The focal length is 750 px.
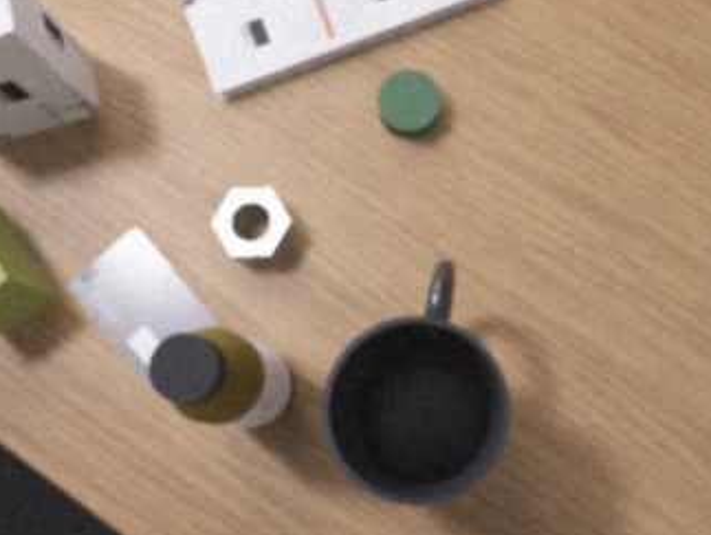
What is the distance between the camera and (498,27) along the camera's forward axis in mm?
468

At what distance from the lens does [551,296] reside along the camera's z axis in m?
0.426

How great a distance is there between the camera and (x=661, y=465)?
39.6cm

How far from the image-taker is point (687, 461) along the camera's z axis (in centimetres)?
39.5

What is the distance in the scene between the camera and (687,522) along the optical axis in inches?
15.25

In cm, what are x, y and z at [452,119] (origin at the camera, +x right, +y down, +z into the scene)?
(6.0, -8.7, 45.8)

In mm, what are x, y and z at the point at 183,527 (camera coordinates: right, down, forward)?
(-96, 148, 423)

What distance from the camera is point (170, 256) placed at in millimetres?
461

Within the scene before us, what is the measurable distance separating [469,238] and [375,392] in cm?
10.6

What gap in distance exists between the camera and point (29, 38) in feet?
1.357

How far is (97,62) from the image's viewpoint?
0.496 meters

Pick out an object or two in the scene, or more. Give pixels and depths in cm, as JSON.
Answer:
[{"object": "mug", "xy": [417, 406], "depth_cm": 41.8}, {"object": "card", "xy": [137, 300], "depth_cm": 45.7}, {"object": "cap", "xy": [408, 104], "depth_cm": 44.8}, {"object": "nut", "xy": [236, 219], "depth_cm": 45.0}, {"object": "bottle", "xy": [221, 377], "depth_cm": 32.4}]

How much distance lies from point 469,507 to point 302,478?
0.096m
